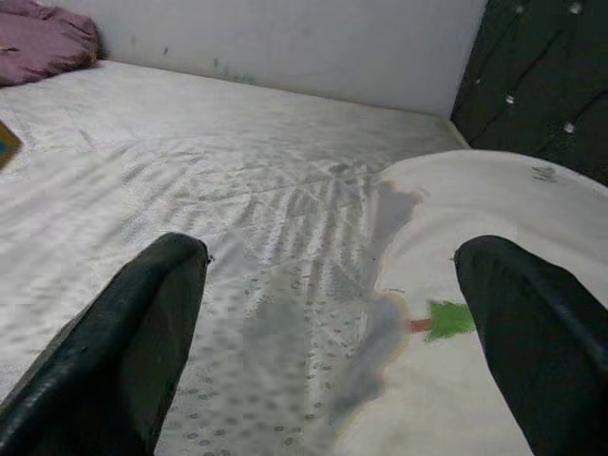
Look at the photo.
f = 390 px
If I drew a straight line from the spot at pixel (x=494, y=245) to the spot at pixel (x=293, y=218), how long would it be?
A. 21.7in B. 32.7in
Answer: A
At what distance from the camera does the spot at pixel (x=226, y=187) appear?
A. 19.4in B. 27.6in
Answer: B
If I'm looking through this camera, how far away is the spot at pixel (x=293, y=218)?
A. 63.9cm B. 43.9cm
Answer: A
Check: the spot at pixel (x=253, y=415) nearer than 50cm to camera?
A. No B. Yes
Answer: B
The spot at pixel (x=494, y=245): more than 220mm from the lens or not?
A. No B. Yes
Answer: A
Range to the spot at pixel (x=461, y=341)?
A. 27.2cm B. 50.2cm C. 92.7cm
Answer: A
